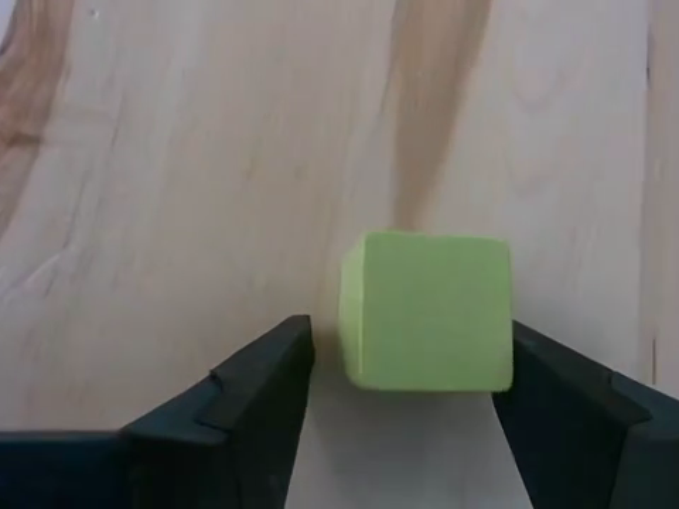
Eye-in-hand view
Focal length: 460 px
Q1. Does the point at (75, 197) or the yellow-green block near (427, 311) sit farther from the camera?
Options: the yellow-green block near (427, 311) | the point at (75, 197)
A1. the point at (75, 197)

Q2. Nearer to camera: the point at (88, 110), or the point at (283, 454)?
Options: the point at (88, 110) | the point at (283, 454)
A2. the point at (283, 454)

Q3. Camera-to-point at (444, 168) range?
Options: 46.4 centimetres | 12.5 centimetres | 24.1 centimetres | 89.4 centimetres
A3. 12.5 centimetres

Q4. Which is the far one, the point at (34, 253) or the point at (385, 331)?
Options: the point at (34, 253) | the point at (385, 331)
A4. the point at (34, 253)

